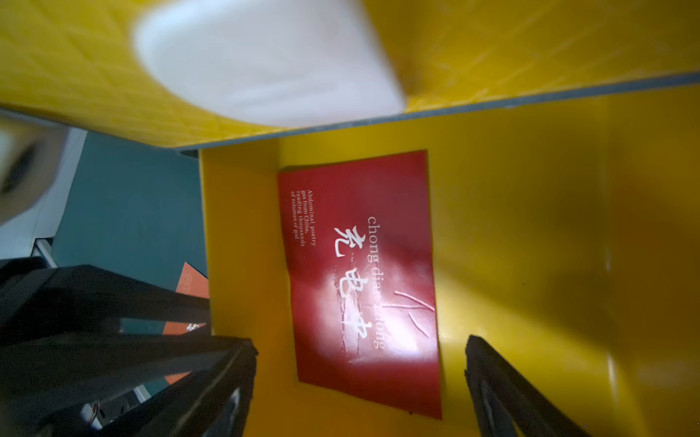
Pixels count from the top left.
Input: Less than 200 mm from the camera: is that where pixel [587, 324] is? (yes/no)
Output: yes
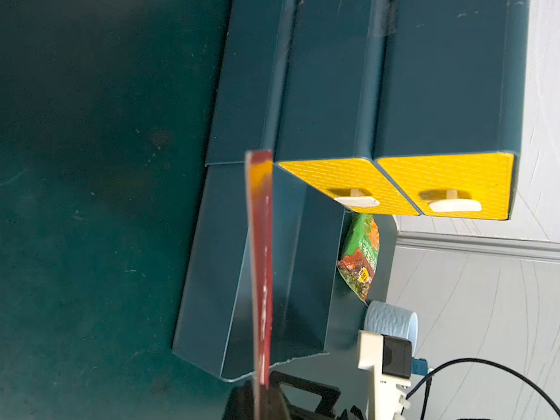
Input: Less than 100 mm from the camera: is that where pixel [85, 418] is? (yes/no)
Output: no
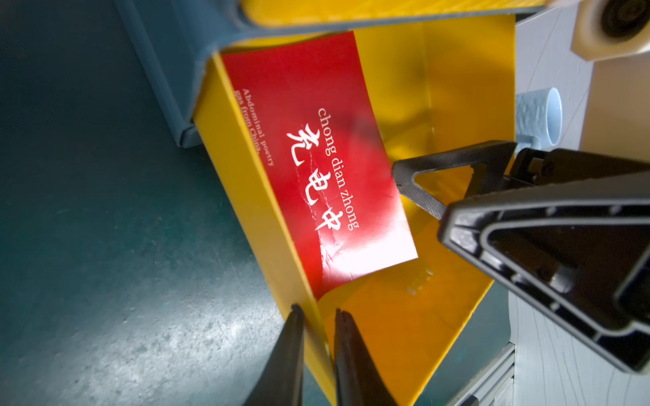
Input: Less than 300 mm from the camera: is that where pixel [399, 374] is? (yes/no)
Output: yes
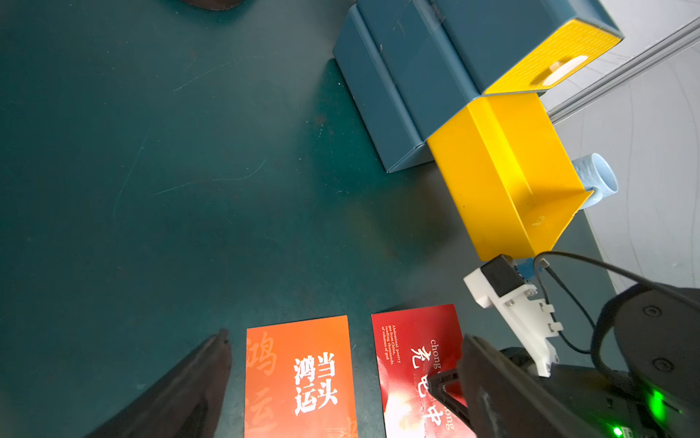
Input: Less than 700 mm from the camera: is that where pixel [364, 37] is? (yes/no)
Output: yes
